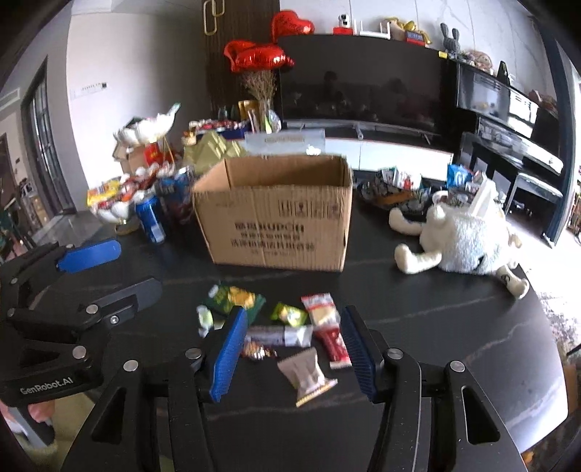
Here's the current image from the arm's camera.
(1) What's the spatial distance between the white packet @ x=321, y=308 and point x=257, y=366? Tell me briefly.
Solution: 4.7 inches
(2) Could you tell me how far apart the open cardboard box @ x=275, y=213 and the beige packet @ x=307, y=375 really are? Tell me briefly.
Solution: Roughly 8.2 inches in a straight line.
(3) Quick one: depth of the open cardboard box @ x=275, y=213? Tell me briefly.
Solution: Approximately 11.9 inches.
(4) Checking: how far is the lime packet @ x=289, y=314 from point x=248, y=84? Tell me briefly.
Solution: Straight line: 64.2 inches.
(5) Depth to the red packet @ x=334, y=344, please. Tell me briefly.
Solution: Roughly 9.9 inches.
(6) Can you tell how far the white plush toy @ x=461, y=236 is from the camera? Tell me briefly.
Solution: It's roughly 11.8 inches from the lens.
